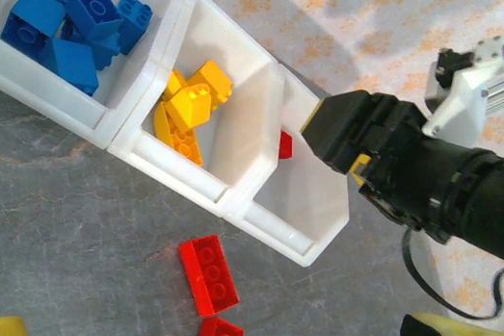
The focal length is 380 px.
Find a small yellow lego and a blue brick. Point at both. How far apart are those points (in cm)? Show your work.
Small yellow lego: pixel (209, 73), depth ≈ 39.6 cm
Blue brick: pixel (137, 14), depth ≈ 34.7 cm
Gap across the image ≈ 7.7 cm
Depth gap = 39.6 − 34.7 = 4.9 cm
Total distance = √(gap across the image² + depth gap²) = √(7.7² + 4.9²) = 9.1 cm
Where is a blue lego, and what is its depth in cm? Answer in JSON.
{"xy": [36, 15], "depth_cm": 28.4}
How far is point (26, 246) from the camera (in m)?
0.256
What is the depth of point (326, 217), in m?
0.401
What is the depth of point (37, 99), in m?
0.262
